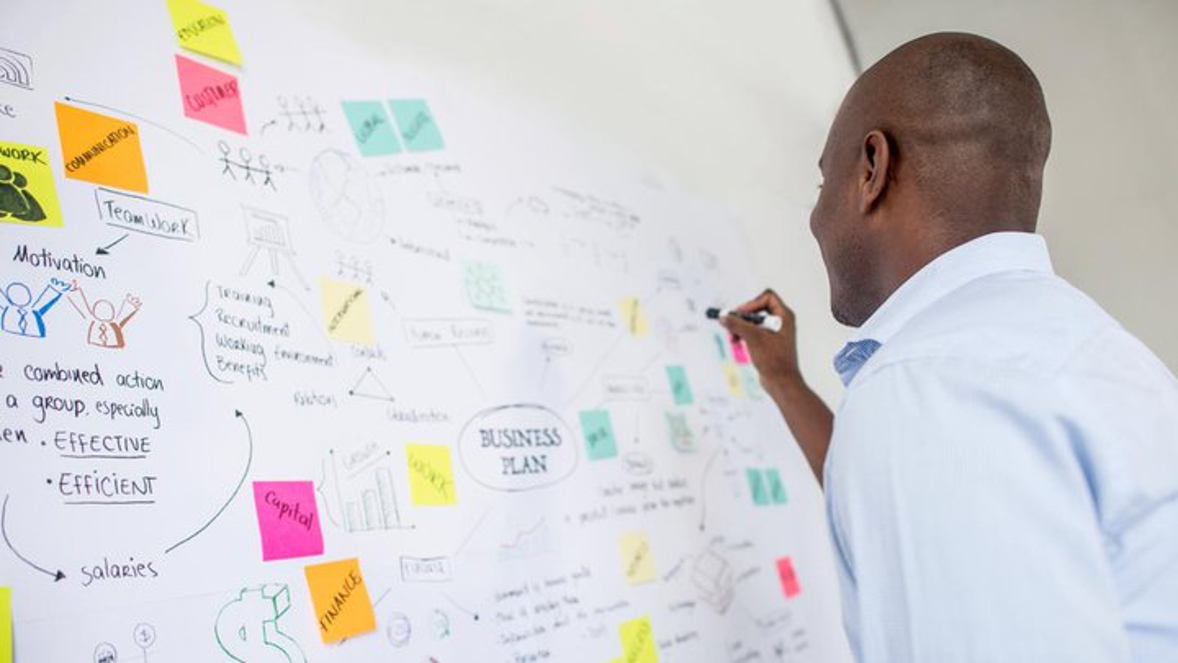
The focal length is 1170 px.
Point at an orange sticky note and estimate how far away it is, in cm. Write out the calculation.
Pixel: (100, 149)
Endpoints: (54, 107), (146, 184)
Span in the image = √((146 - 54)² + (184 - 107)²) = 120 px
Physical span ≈ 10.1 cm
Distance = focal length · physical span / span in the image = 1170 · 10.1 / 120 = 98.5 cm
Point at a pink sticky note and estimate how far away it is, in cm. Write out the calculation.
Pixel: (210, 95)
Endpoints: (177, 56), (244, 131)
Span in the image = √((244 - 177)² + (131 - 56)²) = 101 px
Physical span ≈ 9.5 cm
Distance = focal length · physical span / span in the image = 1170 · 9.5 / 101 = 110.0 cm
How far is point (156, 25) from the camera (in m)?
1.077
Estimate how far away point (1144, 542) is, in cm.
87.1
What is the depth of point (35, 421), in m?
0.901
